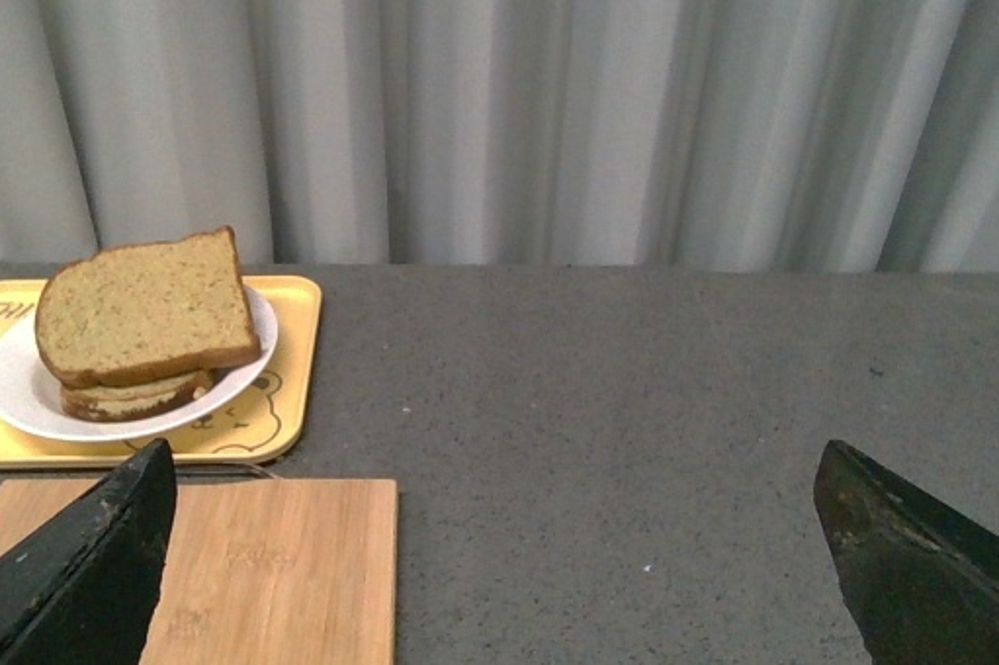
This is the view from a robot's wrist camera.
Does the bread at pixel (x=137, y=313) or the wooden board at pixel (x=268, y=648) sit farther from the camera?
bread
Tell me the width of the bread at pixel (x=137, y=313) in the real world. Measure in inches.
5.3
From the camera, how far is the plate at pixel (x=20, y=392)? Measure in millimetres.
519
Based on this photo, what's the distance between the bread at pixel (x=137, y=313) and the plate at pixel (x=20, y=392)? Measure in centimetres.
9.7
